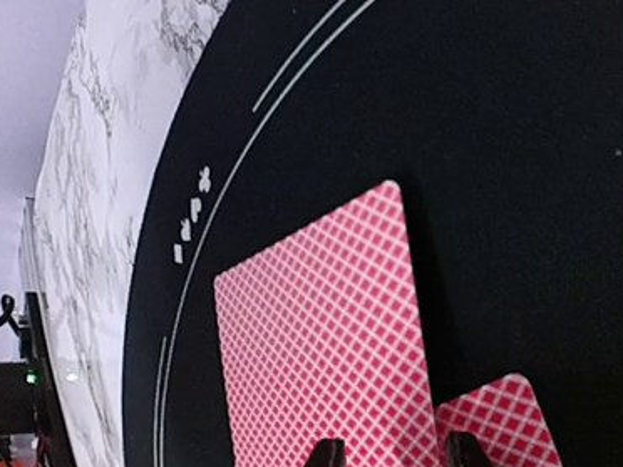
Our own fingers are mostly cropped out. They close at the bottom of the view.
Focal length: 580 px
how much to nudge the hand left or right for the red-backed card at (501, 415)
It comes to 1.8 cm right.
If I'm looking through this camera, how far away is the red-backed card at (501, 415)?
9.1 cm or so.
